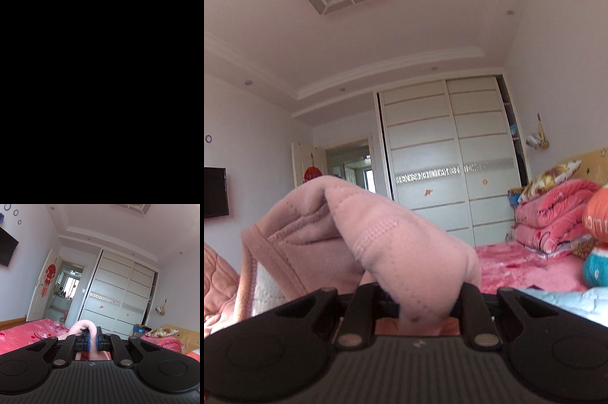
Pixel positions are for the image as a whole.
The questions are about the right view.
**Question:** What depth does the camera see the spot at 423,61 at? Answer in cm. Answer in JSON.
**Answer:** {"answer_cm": 220}

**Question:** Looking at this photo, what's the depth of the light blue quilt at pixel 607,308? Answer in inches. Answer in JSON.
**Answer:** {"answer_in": 11}

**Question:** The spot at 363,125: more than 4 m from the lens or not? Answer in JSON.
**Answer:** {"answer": false}

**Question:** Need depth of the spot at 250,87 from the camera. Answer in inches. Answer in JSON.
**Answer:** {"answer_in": 71}

